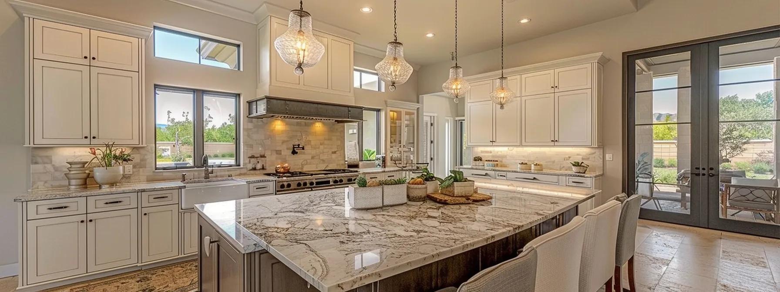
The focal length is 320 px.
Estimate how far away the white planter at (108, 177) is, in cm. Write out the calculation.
Edge pixels: (92, 175), (123, 175)
Actual size: about 31.5 cm
Size in pixels = 123 - 92 = 31 px
Depth = focal length * actual size / size in pixels = 320 * 31.5 / 31 = 325.2 cm
